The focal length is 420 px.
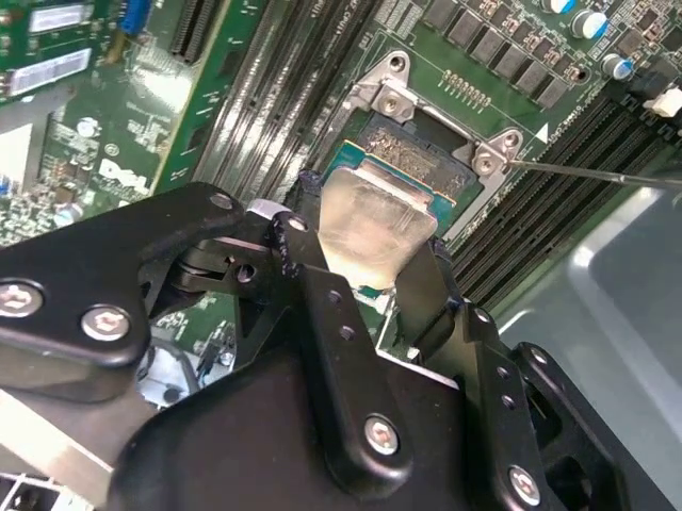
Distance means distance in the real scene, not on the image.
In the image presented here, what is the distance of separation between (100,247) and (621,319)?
18.2cm

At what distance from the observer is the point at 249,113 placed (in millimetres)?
162

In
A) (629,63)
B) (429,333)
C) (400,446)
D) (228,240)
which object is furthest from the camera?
(629,63)

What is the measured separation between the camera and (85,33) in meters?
0.120

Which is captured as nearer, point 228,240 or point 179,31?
point 228,240

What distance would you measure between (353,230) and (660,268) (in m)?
0.121

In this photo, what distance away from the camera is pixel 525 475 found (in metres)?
0.069

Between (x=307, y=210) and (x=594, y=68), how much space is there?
12.0 centimetres

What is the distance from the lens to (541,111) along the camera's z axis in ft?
0.533

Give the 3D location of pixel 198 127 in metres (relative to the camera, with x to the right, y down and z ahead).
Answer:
(-0.050, -0.045, 0.149)

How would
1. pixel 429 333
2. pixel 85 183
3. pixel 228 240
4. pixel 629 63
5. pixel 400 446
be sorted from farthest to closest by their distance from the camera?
pixel 85 183
pixel 629 63
pixel 429 333
pixel 228 240
pixel 400 446

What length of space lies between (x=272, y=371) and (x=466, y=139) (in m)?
0.131

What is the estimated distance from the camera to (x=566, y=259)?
201mm

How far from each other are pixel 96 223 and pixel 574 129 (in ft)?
0.559

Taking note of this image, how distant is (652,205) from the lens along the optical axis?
0.177 m

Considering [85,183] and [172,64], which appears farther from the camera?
[85,183]

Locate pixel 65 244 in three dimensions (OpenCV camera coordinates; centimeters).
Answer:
(-4.5, -0.2, 6.9)

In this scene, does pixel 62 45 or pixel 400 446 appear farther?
pixel 62 45

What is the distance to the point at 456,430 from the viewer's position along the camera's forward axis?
0.080 m

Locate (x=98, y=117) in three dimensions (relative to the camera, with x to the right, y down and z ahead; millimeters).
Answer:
(-95, -54, 166)

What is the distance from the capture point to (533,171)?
0.177 m

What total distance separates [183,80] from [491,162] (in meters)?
0.123

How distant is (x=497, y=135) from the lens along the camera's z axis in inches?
6.60
